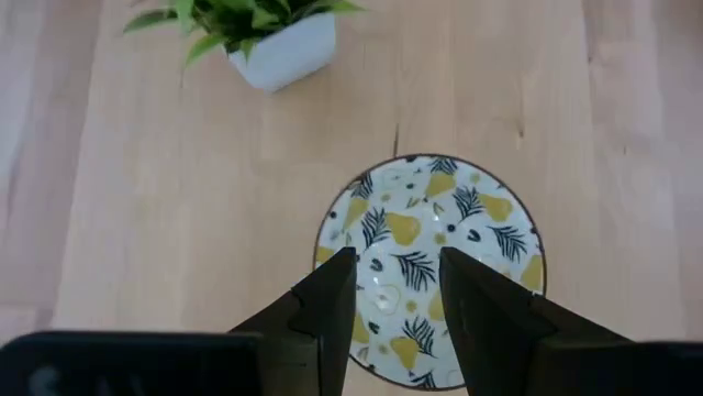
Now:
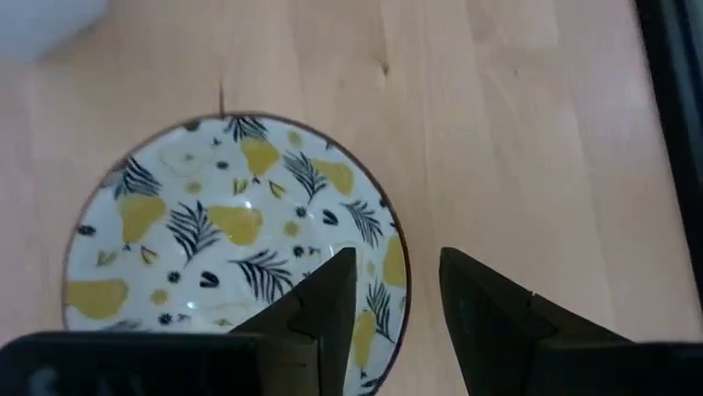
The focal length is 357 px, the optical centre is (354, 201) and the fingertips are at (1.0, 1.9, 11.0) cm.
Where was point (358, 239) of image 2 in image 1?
[496, 254]
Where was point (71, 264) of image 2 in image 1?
[321, 235]
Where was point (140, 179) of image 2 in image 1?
[366, 187]
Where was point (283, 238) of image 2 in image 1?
[433, 244]
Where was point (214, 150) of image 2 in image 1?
[413, 175]
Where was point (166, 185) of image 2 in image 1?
[374, 193]
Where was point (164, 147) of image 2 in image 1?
[387, 169]
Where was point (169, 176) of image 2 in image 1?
[379, 188]
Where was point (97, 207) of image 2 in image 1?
[340, 201]
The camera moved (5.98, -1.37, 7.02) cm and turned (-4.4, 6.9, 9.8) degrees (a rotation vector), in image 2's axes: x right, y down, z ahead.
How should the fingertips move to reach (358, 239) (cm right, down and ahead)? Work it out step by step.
Match in image 1: (496, 254)
Lens distortion: small
With the camera's turn undone = (496, 254) rotated by (4.4, -6.9, -9.8) degrees = (452, 205)
Disparity in x = 452 - 358 = 94 px
Pixels from centre = 452 - 354 = 98 px
Depth = (focal length · move right - pixels from centre · move ahead) / disparity = (357 · 5.98 - 98 · 7.02) / 94 = (2134.86 - 687.96) / 94 = 1446.9 / 94 = 15.4 cm
Right of the camera = (x - centre x) · depth / focal length = (358 - 354) · 15.4 / 357 = 0.2 cm
Down from the camera = (y - centre y) · depth / focal length = (239 - 201) · 15.4 / 357 = 1.6 cm
From the fingertips = (right, down, depth) - fingertips = (0.2, 1.6, 15.4) - (1.0, 1.9, 11.0) = (-0.8, -0.3, 4.4) cm
If I closed now, would that point be between the fingertips? no
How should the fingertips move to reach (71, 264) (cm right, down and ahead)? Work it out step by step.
Match in image 1: (321, 235)
Lens distortion: small
With the camera's turn undone = (321, 235) rotated by (4.4, -6.9, -9.8) degrees = (281, 217)
Disparity in x = 281 - 71 = 210 px
Pixels from centre = 281 - 354 = -73 px
Depth = (focal length · move right - pixels from centre · move ahead) / disparity = (357 · 5.98 - (-73) · 7.02) / 210 = (2134.86 - (-512.46)) / 210 = 2647.32 / 210 = 12.6 cm
Right of the camera = (x - centre x) · depth / focal length = (71 - 354) · 12.6 / 357 = -10.0 cm
Down from the camera = (y - centre y) · depth / focal length = (264 - 201) · 12.6 / 357 = 2.2 cm
From the fingertips = (right, down, depth) - fingertips = (-10.0, 2.2, 12.6) - (1.0, 1.9, 11.0) = (-11.0, 0.3, 1.6) cm
If I closed now, would that point be between the fingertips? no
